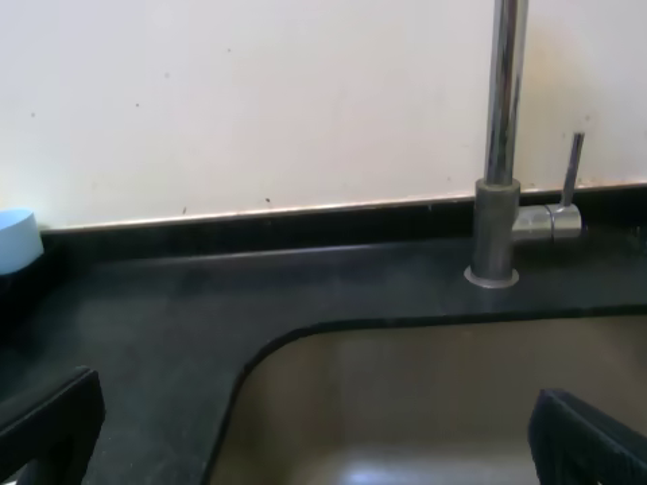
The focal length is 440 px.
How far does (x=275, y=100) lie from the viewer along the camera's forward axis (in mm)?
472

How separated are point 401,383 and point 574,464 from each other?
0.317 meters

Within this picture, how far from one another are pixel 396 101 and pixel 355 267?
0.182 m

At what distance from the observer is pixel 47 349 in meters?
0.387

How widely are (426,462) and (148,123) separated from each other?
44.4 cm

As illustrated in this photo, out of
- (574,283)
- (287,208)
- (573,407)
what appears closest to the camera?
(573,407)

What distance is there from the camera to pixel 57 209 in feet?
1.726

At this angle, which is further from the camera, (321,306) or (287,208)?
(287,208)

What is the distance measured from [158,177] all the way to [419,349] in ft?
1.137

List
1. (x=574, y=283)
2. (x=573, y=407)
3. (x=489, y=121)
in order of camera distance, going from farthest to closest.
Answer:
(x=574, y=283) → (x=489, y=121) → (x=573, y=407)

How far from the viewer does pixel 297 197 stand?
0.516m

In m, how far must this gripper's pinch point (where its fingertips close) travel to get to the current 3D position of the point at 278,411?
0.289

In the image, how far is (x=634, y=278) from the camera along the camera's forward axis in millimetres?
408

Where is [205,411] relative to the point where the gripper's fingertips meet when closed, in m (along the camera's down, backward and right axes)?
(0.082, -0.205, -0.080)

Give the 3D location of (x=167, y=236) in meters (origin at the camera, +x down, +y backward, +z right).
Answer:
(-0.007, -0.518, -0.184)

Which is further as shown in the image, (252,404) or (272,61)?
(272,61)

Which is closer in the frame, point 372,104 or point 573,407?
point 573,407

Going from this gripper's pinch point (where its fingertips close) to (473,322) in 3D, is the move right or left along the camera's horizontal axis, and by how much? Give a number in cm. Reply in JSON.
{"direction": "right", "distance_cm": 12.8}

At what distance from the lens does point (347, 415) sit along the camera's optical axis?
1.298 feet

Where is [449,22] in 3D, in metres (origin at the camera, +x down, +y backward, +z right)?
(-0.219, -0.440, 0.125)

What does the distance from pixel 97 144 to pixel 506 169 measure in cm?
43.0

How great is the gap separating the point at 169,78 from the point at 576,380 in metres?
0.488

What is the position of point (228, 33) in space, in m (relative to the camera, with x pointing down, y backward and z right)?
(-0.212, -0.446, -0.096)

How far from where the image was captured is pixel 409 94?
0.469 meters

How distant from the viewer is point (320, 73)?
461 mm

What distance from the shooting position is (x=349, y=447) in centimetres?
40.0

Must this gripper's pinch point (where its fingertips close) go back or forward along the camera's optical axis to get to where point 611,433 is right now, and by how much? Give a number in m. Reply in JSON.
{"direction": "back", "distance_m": 0.021}
